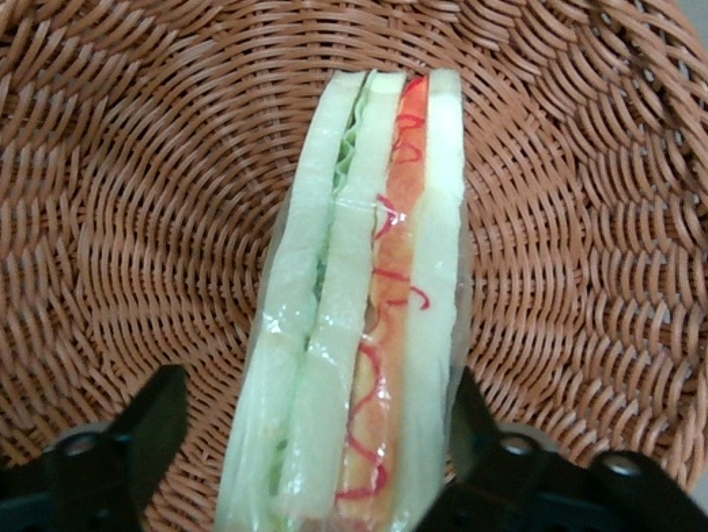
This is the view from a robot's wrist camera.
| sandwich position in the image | <368, 274> |
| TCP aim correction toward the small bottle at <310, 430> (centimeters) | no small bottle in this image |
